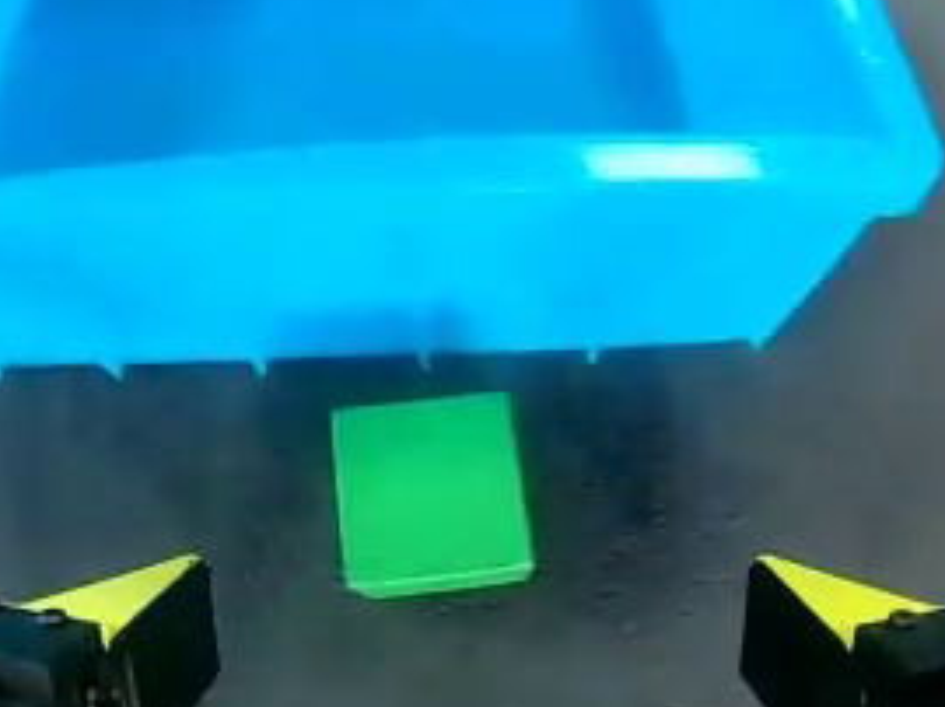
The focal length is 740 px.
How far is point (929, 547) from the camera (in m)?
0.134
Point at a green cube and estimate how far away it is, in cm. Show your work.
Pixel: (432, 495)
Edges: (419, 402), (441, 593)
Span in the image = √((441 - 419)² + (593 - 402)²) = 192 px
True span ≈ 3.1 cm
Distance = focal length × true span / span in the image = 740 × 3.1 / 192 = 11.9 cm
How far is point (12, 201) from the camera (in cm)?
8.7
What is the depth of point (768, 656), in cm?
9.4
